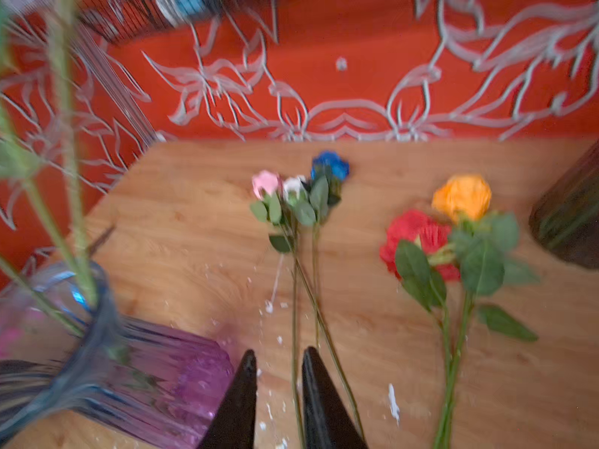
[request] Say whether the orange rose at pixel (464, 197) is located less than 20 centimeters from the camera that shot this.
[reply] no
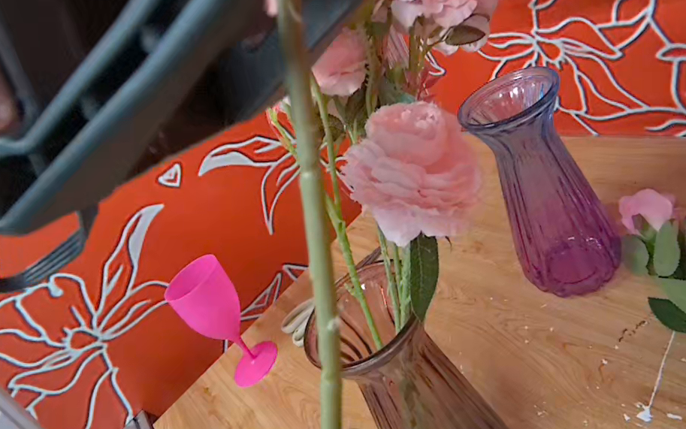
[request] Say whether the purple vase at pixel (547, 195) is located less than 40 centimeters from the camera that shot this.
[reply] no
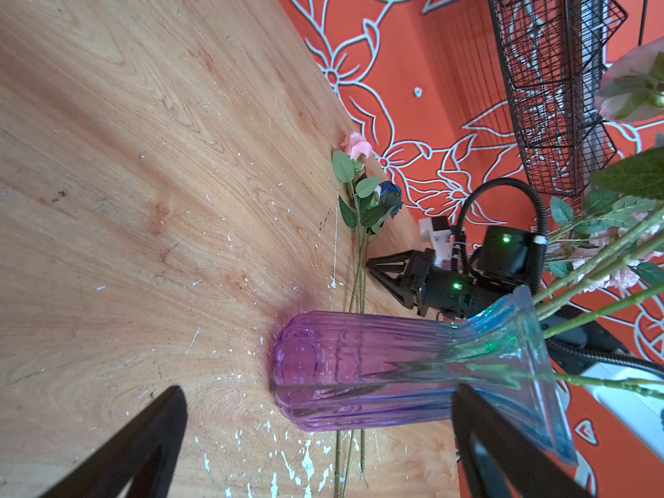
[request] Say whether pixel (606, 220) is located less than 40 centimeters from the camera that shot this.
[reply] no
